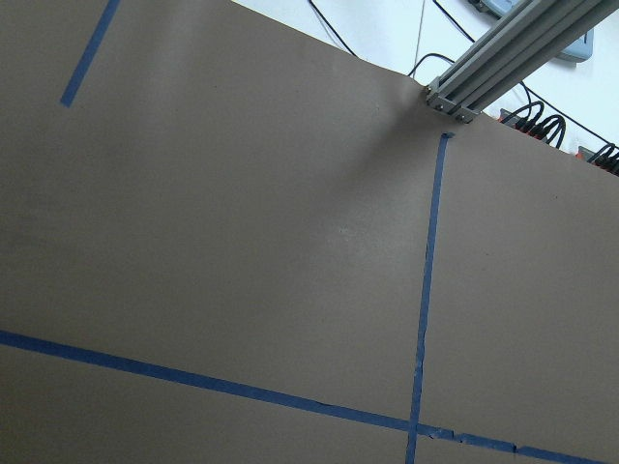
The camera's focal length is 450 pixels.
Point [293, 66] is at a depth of 51.0cm.
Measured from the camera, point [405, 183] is 52.1cm away.
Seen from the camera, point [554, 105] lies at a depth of 82.3cm.
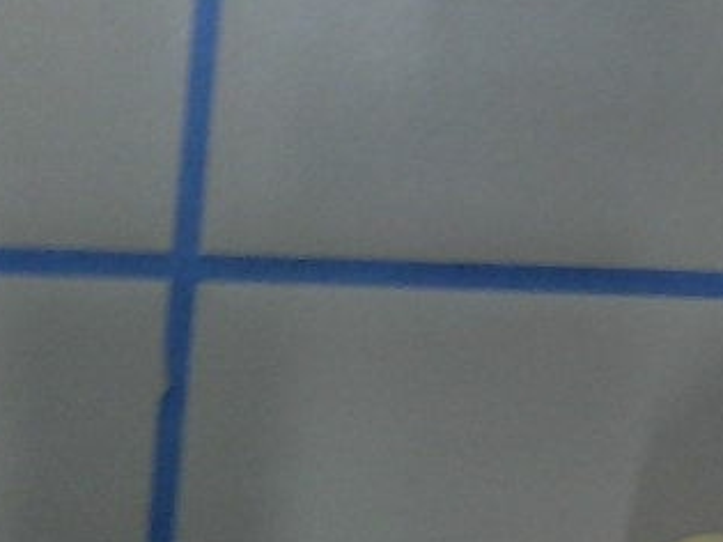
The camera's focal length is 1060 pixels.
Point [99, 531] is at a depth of 38.1cm.
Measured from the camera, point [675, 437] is 37.1cm away.
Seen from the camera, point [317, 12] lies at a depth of 39.4cm.
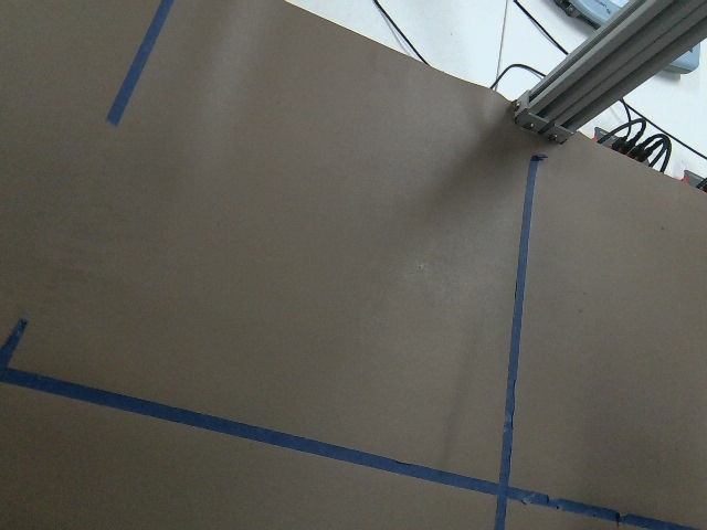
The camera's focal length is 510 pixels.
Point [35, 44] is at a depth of 41.2cm.
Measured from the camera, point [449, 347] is 46.3cm away.
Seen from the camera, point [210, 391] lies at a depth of 38.5cm.
